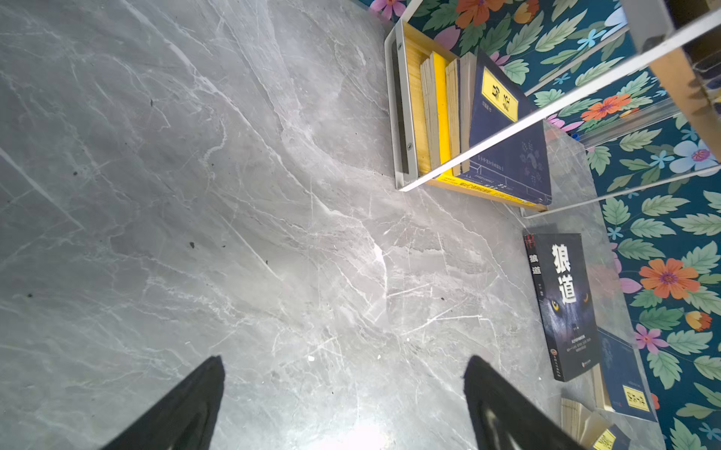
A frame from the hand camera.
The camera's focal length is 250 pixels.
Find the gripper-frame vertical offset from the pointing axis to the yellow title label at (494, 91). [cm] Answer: Up by 9.0 centimetres.
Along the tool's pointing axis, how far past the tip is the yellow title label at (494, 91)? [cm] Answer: 27.0 centimetres.
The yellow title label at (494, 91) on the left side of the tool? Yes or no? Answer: No.
